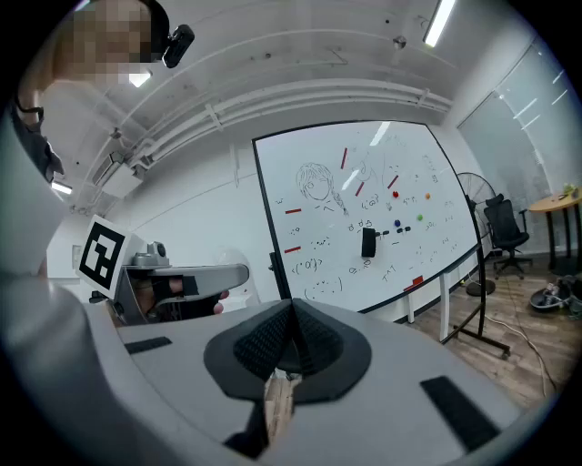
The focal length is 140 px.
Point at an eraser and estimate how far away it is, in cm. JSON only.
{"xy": [369, 241], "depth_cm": 47.4}
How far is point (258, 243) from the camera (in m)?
1.416
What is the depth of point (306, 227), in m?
0.532
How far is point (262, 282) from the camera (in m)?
1.345
